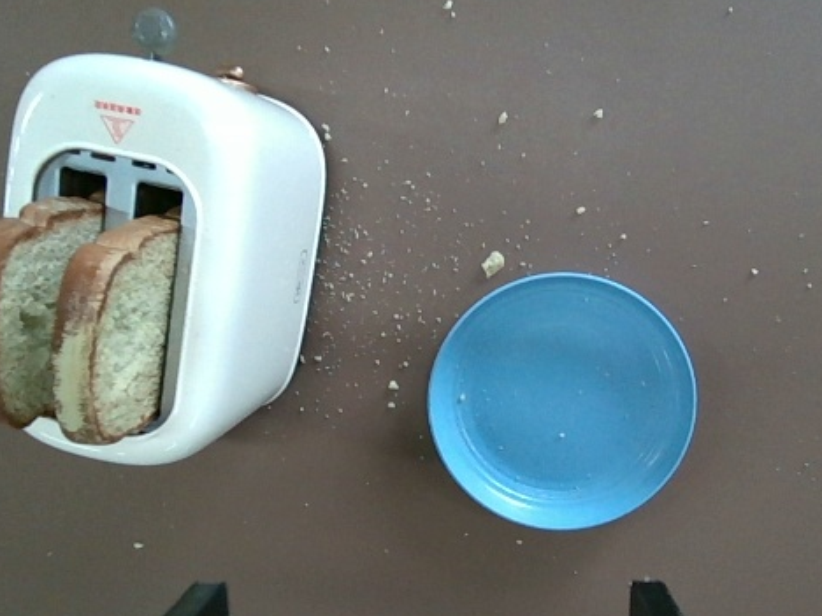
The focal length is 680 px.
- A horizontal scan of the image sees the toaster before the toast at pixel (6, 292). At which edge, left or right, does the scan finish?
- left
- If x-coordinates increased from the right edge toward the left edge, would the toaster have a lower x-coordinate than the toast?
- yes
